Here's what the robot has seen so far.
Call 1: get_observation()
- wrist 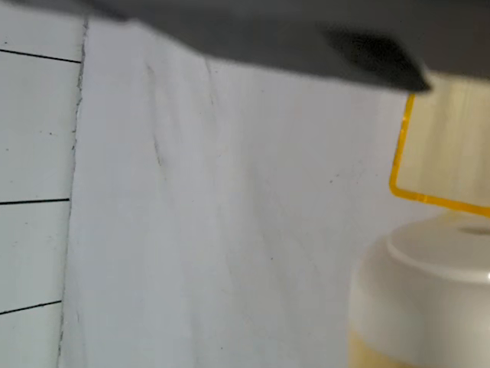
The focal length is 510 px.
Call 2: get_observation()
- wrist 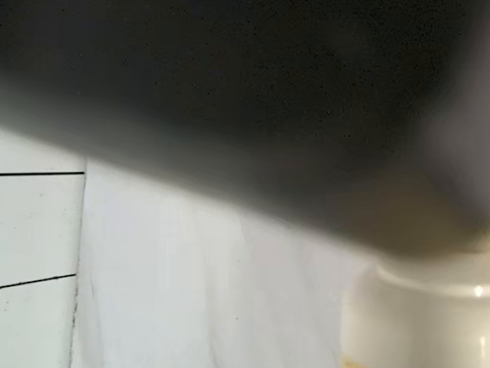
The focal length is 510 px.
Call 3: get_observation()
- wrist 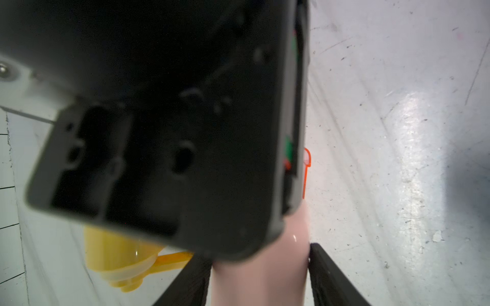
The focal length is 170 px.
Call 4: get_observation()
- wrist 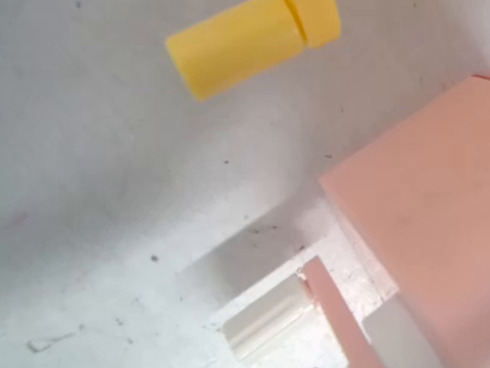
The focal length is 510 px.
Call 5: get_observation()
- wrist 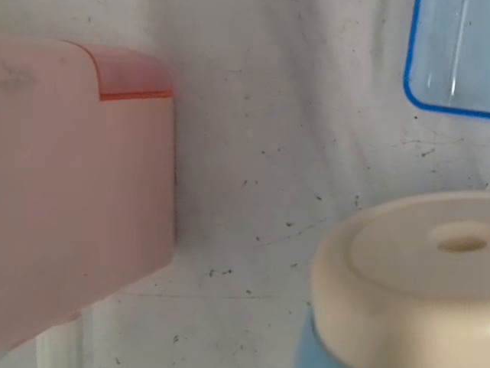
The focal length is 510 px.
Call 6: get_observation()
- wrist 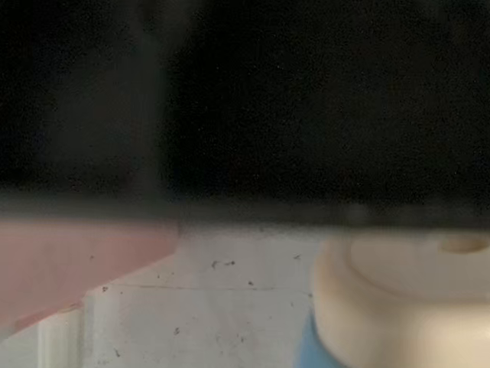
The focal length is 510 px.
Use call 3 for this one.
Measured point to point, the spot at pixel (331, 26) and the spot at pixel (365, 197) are 13.4 centimeters apart.
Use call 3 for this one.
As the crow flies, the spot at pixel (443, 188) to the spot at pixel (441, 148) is 2.8 centimeters.
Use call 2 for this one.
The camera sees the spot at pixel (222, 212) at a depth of 22.7 centimeters.
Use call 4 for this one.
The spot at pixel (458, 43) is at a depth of 13.2 centimeters.
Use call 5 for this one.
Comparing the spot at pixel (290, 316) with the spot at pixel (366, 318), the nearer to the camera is the spot at pixel (366, 318).
